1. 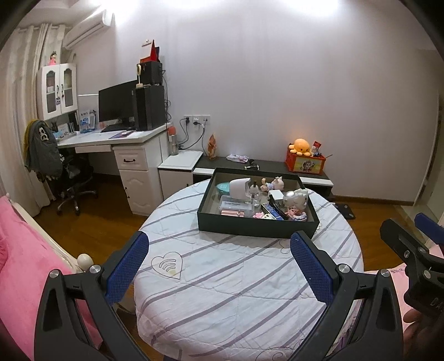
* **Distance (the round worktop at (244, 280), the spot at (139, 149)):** 1130 millimeters
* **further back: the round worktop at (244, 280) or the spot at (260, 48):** The spot at (260, 48)
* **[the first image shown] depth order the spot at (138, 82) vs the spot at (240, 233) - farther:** The spot at (138, 82)
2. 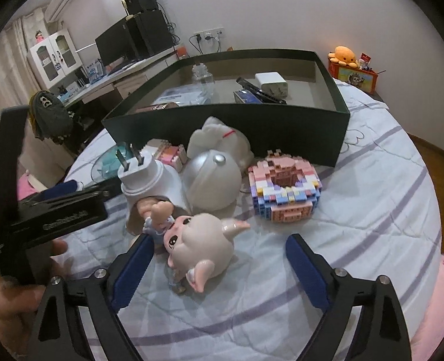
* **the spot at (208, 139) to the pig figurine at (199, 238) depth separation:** 45 millimeters
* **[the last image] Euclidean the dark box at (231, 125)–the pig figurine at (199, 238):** 97 millimeters
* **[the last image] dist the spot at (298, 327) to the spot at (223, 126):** 145 millimeters
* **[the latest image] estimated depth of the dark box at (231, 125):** 144 millimeters
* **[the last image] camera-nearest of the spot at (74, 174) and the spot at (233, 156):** The spot at (233, 156)
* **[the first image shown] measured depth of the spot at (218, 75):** 1270 millimeters
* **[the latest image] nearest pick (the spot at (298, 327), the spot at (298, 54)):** The spot at (298, 327)
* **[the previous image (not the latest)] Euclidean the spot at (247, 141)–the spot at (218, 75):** 660 millimeters
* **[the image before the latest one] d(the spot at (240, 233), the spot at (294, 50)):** 1559 millimeters
